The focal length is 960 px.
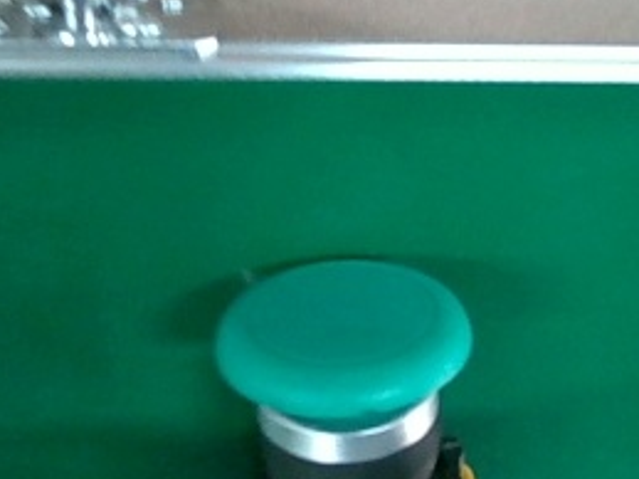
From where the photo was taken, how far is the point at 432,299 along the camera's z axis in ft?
0.516

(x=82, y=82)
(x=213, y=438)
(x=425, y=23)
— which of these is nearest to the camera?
(x=82, y=82)

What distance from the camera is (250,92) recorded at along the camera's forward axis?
0.149 m

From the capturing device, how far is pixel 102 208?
0.154m

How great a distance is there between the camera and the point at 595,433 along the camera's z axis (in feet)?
0.588

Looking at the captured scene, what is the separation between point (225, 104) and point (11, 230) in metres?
0.039

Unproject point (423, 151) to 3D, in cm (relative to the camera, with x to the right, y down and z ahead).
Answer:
(1.7, -1.4, 15.5)

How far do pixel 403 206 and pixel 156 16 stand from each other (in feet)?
0.193

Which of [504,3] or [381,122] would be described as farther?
[504,3]

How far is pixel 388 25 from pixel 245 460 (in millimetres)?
104

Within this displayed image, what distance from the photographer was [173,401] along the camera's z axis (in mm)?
167

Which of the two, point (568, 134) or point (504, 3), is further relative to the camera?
point (504, 3)

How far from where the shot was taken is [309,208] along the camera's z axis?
0.157 meters

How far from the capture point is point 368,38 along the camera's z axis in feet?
0.718

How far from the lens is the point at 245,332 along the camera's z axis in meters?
0.152

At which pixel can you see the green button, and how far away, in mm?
(344, 356), 148 mm

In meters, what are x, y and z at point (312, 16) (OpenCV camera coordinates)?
(-0.002, -0.051, 0.215)
